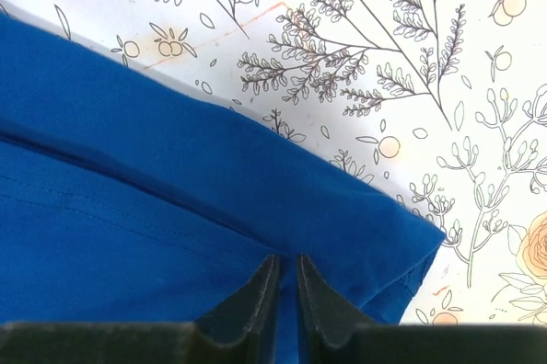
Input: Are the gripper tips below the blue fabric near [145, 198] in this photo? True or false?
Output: True
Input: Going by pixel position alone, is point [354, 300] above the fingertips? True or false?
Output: False
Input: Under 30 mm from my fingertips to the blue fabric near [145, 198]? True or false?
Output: False
